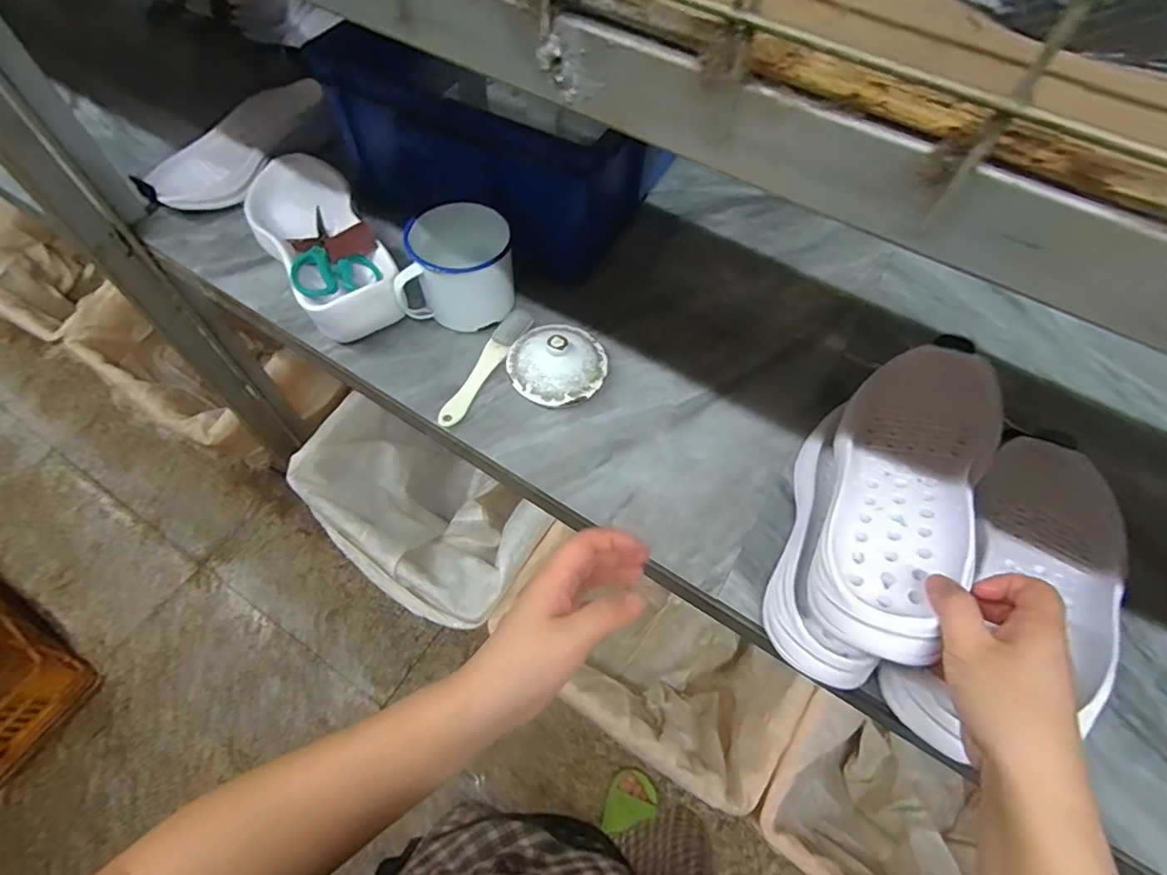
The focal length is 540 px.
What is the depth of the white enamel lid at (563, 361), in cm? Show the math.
Edge pixels: (505, 366), (608, 366)
True size across the line of sight ≈ 10.6 cm
Apparent size = 608 − 505 = 103 px
Distance = focal length × true size ÷ apparent size = 540 × 10.6 ÷ 103 = 55.6 cm
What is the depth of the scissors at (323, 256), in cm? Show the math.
Edge pixels: (288, 275), (383, 275)
True size across the line of sight ≈ 10.0 cm
Apparent size = 383 − 288 = 95 px
Distance = focal length × true size ÷ apparent size = 540 × 10.0 ÷ 95 = 56.8 cm
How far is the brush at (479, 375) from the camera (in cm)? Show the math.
Edge pixels: (525, 311), (440, 425)
True size across the line of sight ≈ 14.8 cm
Apparent size = √((525 − 440)² + (425 − 311)²) = 142 px
Distance = focal length × true size ÷ apparent size = 540 × 14.8 ÷ 142 = 56.3 cm
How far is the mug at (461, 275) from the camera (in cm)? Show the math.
Edge pixels: (457, 202), (457, 332)
True size across the line of sight ≈ 13.8 cm
Apparent size = 332 − 202 = 130 px
Distance = focal length × true size ÷ apparent size = 540 × 13.8 ÷ 130 = 57.3 cm
